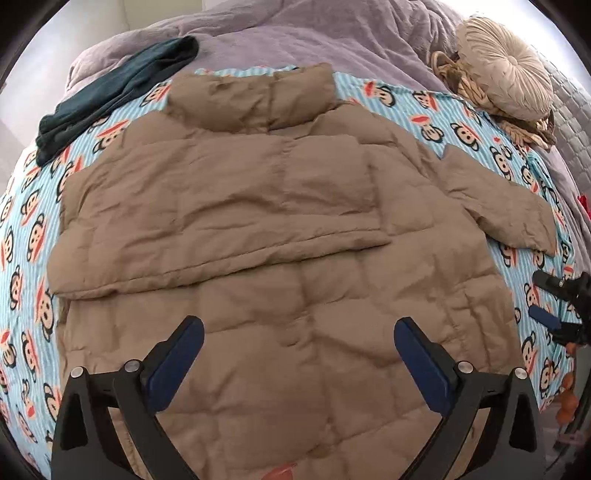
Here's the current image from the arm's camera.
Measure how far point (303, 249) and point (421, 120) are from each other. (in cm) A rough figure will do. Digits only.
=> 37
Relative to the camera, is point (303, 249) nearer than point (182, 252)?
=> No.
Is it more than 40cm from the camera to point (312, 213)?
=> No.
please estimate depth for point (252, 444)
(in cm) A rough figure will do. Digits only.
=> 12
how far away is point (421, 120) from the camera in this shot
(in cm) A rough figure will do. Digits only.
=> 34
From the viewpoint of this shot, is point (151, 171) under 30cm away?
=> Yes.
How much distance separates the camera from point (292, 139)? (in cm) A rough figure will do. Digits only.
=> 23
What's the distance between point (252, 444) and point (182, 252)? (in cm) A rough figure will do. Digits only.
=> 16
